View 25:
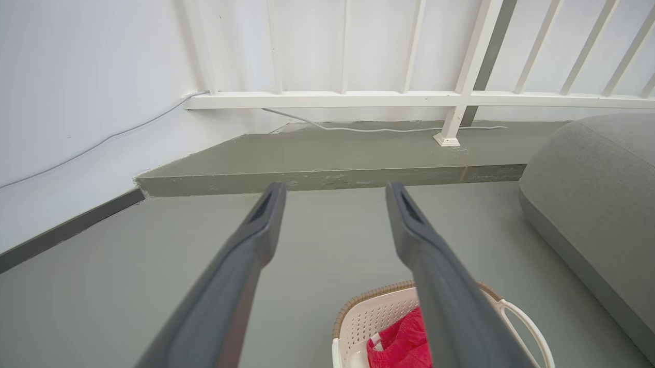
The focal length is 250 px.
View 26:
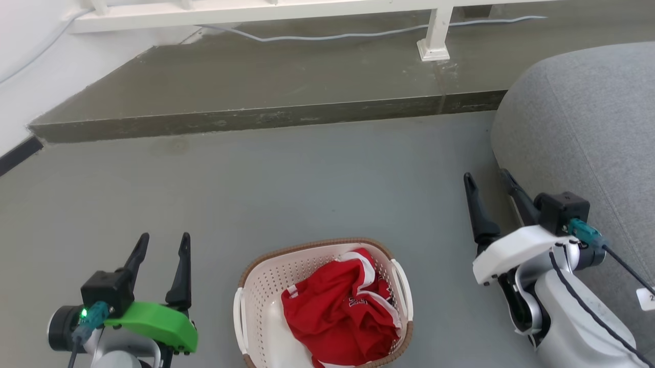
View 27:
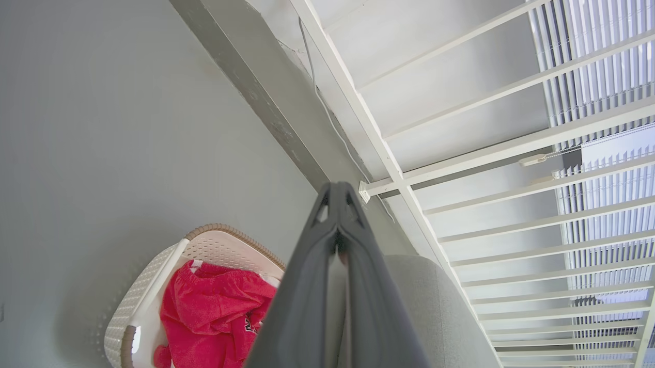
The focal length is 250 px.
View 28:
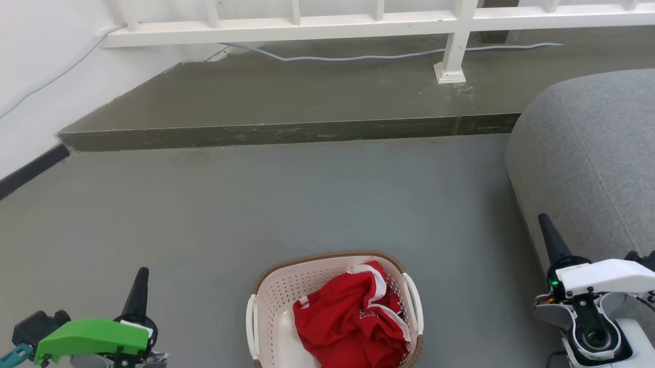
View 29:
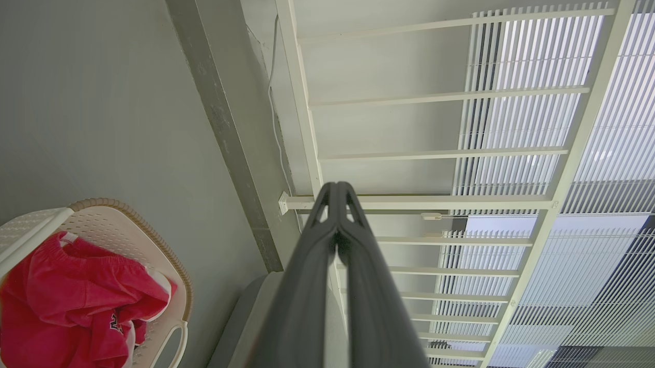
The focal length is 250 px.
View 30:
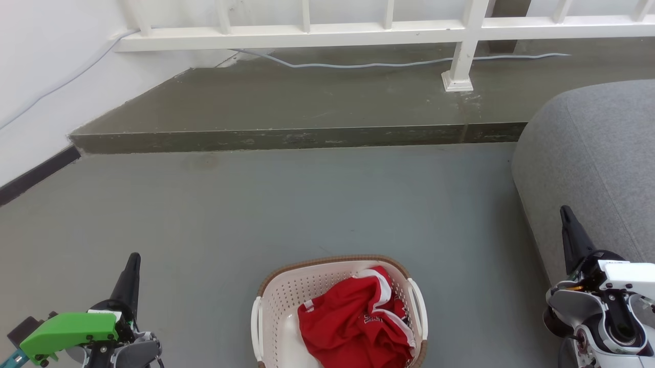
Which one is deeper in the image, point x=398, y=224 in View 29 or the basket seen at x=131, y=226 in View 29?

Point x=398, y=224 in View 29

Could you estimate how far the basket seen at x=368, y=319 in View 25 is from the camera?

0.414 m

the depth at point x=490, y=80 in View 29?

0.747 m

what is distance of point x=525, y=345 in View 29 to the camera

1.448 m

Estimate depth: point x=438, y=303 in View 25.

0.066 m

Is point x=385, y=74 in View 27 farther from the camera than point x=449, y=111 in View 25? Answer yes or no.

No

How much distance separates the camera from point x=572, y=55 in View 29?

0.678 m

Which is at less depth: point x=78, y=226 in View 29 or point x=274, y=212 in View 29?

Point x=78, y=226 in View 29

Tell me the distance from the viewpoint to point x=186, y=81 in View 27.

0.568 m

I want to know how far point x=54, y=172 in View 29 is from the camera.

0.356 m

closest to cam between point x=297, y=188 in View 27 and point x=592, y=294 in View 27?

Point x=297, y=188 in View 27

